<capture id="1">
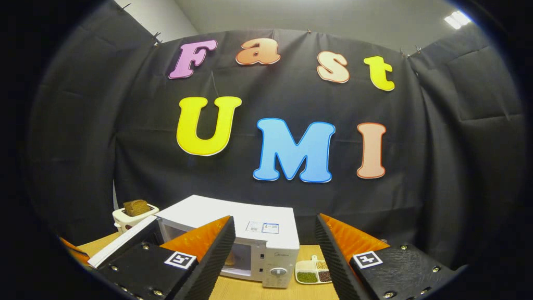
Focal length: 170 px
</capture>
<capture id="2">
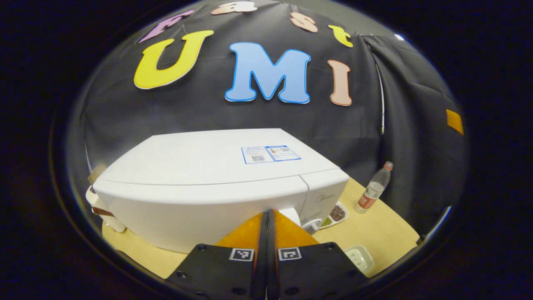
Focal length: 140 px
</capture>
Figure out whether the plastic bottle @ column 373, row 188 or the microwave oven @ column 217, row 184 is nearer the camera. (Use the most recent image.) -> microwave oven
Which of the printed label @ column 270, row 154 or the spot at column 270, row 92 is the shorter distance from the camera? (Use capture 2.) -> printed label @ column 270, row 154
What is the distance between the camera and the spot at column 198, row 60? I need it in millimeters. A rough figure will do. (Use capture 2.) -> 331
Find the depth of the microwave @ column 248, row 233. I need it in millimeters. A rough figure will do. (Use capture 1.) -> 371
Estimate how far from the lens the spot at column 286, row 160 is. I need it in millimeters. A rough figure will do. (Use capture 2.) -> 203
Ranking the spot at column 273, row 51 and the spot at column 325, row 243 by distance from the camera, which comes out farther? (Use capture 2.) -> spot at column 273, row 51
